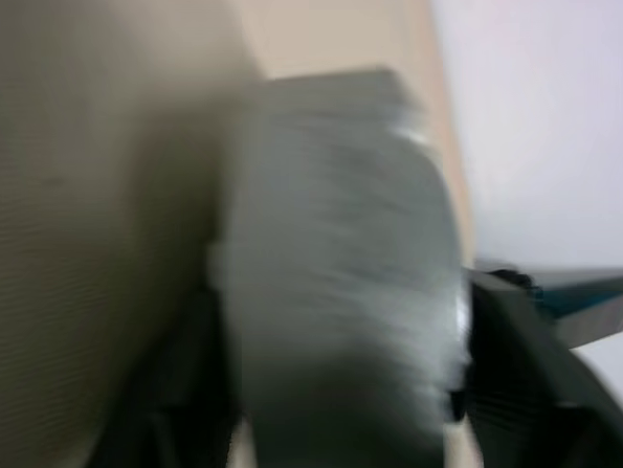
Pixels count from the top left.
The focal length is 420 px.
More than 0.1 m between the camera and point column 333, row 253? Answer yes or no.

No.

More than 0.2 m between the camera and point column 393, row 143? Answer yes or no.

No.

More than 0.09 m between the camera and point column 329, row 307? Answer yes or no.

No.

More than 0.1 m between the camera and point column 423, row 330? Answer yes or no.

No.

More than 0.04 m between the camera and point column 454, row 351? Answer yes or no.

Yes.

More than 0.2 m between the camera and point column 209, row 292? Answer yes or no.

No.

